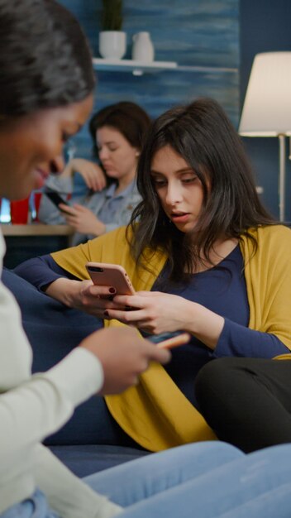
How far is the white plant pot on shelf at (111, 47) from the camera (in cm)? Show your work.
Edges: (112, 30), (112, 59)
True span ~ 15.6 cm
Span in pixels = 59 - 30 = 29 px
Focal length ~ 840 px
Distance = focal length * true span / span in pixels = 840 * 15.6 / 29 = 451.9 cm
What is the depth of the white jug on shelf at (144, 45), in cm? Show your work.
Edges: (143, 31), (143, 63)
True span ~ 17.2 cm
Span in pixels = 63 - 31 = 32 px
Distance = focal length * true span / span in pixels = 840 * 17.2 / 32 = 451.5 cm
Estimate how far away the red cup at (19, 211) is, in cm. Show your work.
Edges: (19, 200), (19, 224)
True span ~ 12.4 cm
Span in pixels = 224 - 200 = 24 px
Distance = focal length * true span / span in pixels = 840 * 12.4 / 24 = 434.0 cm
